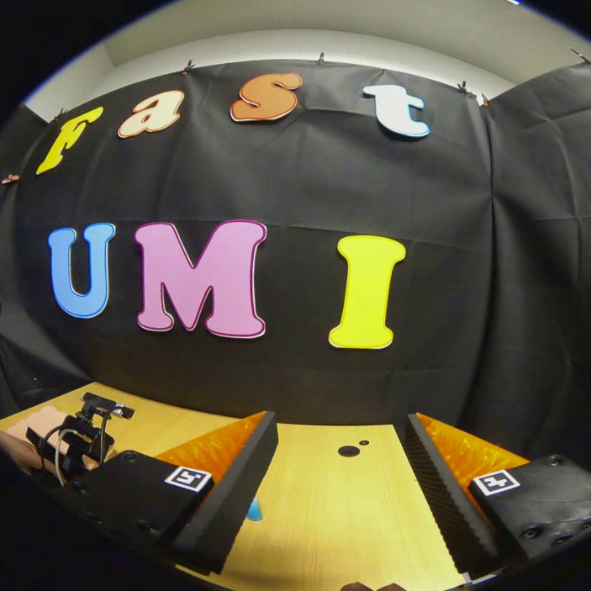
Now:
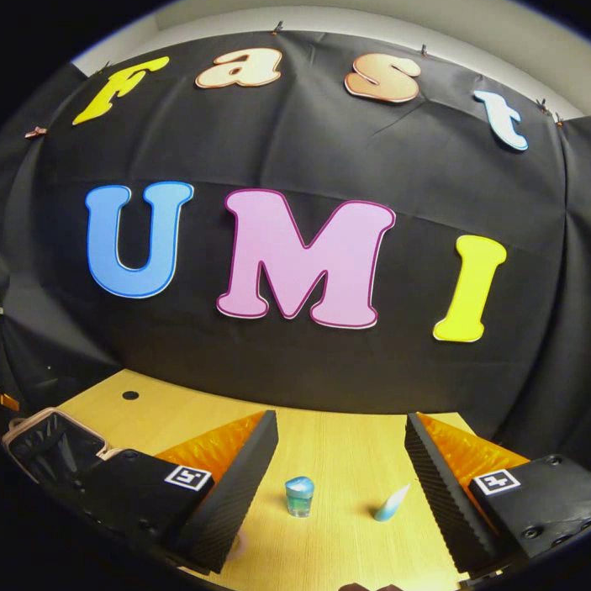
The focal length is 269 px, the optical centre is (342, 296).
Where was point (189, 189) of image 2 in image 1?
[112, 228]
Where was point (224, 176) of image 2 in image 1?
[134, 215]
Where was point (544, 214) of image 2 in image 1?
[456, 201]
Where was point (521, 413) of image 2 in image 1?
[471, 425]
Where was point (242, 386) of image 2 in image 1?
[172, 394]
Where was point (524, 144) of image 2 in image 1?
[424, 130]
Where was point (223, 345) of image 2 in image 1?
[149, 357]
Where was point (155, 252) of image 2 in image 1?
[94, 280]
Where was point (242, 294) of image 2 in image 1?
[153, 311]
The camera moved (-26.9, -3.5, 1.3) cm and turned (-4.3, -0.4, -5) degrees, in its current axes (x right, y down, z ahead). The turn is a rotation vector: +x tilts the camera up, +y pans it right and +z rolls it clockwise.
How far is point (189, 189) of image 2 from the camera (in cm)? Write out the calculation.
Same point in image 1: (112, 228)
Lens distortion: too large to triangulate
Estimated depth ≈ 50.1 cm
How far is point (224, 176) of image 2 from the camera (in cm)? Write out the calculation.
Same point in image 1: (134, 215)
Lens distortion: too large to triangulate
Estimated depth ≈ 51.4 cm
